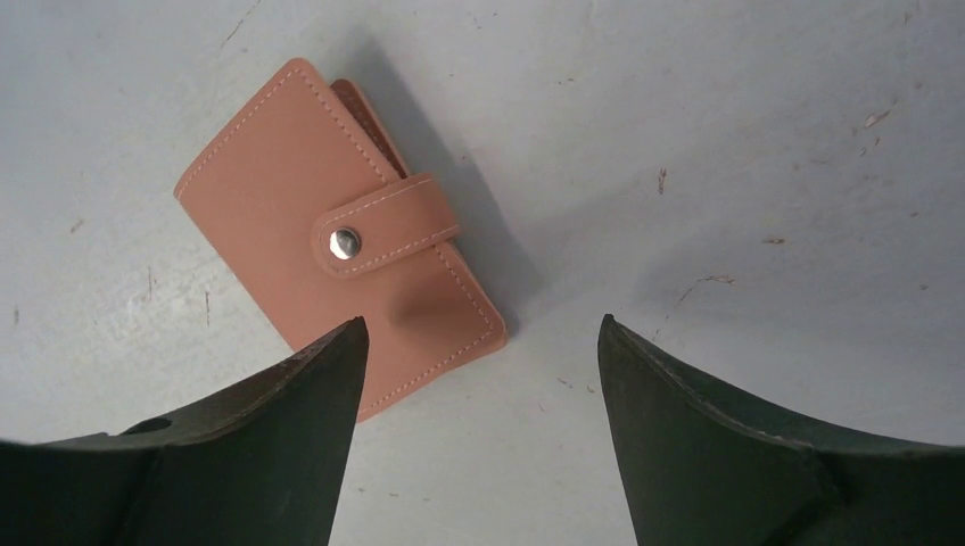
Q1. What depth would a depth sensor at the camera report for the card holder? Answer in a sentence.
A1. The camera is 6.0 inches from the card holder.

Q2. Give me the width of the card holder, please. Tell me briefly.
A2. Just about 4.1 inches.

